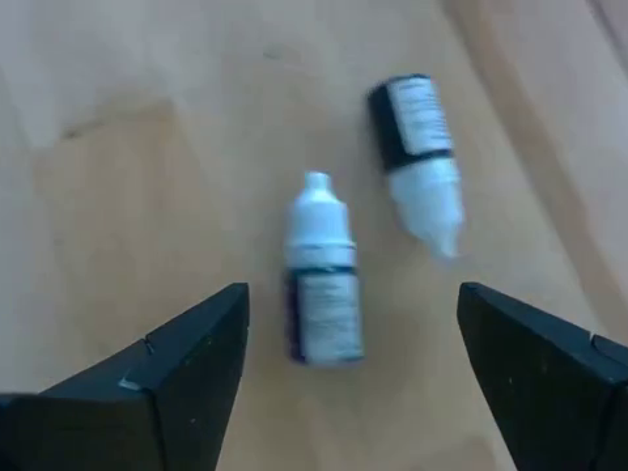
Prompt: TCP to the white cap located at (x=318, y=226), side/vertical/depth components?
Response: Travel 1.2 cm left, 2.0 cm up and 0.4 cm forward.

